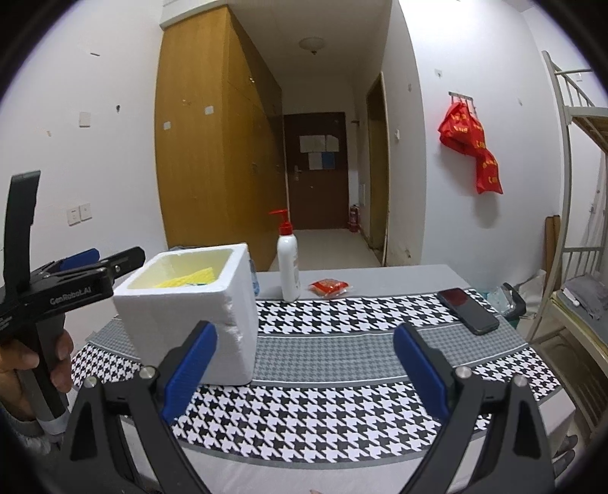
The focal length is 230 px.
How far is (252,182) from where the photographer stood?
203.0 centimetres

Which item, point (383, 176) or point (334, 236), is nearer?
point (383, 176)

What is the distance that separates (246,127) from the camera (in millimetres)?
1729

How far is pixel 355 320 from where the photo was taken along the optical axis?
0.432 meters

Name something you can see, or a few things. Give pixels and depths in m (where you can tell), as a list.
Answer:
- box (190, 312): 0.237 m
- small red packet (329, 285): 0.526 m
- houndstooth table cloth (341, 410): 0.251 m
- black phone (467, 309): 0.394 m
- bunk bed (566, 203)

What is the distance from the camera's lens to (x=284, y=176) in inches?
145.02

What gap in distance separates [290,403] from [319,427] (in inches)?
2.16

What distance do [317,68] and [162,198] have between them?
276.6 centimetres

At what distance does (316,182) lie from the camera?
150.13 inches

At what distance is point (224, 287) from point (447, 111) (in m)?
1.572

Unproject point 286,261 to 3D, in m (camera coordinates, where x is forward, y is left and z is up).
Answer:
(0.479, 0.037, -0.005)

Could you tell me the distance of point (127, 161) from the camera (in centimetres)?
107.7

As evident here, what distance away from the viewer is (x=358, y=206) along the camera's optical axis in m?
3.819

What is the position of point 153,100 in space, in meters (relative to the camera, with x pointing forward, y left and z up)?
(1.174, 1.148, 1.205)

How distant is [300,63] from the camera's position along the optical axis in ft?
7.538

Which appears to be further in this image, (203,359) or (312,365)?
(312,365)

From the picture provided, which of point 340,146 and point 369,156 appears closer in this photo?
point 369,156

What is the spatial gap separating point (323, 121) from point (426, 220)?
9.796ft
